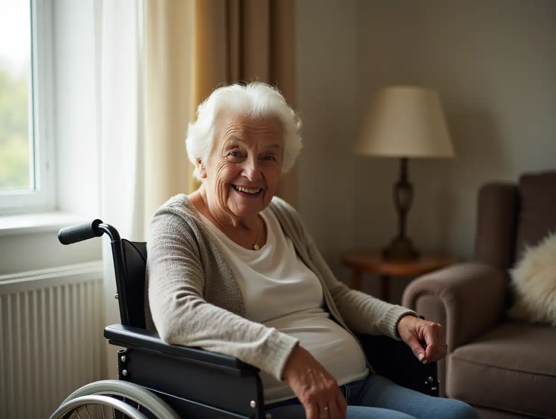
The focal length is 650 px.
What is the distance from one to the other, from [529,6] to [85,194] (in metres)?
2.08

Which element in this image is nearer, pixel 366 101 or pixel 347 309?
pixel 347 309

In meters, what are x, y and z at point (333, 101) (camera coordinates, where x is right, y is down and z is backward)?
(0.28, -0.54, -3.24)

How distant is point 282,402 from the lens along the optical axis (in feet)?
4.84

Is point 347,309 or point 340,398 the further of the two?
point 347,309

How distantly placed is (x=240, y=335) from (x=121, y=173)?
3.24 ft

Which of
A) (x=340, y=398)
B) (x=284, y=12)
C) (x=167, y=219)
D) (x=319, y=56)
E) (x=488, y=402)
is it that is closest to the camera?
(x=340, y=398)

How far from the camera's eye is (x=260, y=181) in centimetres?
168

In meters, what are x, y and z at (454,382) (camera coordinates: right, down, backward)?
(0.58, 0.57, -2.12)

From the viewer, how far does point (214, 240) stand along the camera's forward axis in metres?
1.61

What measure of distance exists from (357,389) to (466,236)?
1.69 metres

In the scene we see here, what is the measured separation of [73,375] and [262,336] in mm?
1079

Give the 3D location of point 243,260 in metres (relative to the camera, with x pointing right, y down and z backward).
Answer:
(-0.09, 0.13, -1.66)

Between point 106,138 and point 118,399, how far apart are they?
2.97 ft

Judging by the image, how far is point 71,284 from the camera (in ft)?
6.77

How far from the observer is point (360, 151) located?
2895 millimetres

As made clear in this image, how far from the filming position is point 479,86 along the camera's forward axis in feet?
9.98

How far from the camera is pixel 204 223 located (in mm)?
1644

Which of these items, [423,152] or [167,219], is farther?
[423,152]

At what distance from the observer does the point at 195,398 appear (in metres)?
1.36

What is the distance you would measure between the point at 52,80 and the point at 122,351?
4.07ft

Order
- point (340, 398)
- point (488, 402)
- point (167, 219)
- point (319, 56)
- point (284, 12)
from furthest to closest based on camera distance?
1. point (319, 56)
2. point (284, 12)
3. point (488, 402)
4. point (167, 219)
5. point (340, 398)

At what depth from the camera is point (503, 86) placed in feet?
9.78
